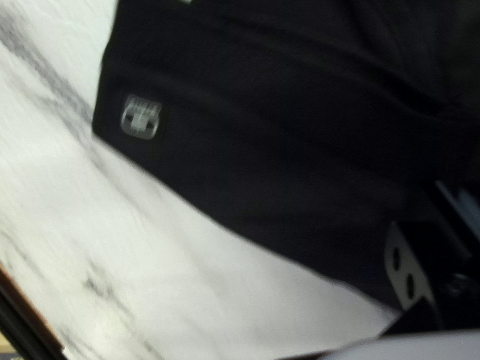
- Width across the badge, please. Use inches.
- About 0.7 inches.
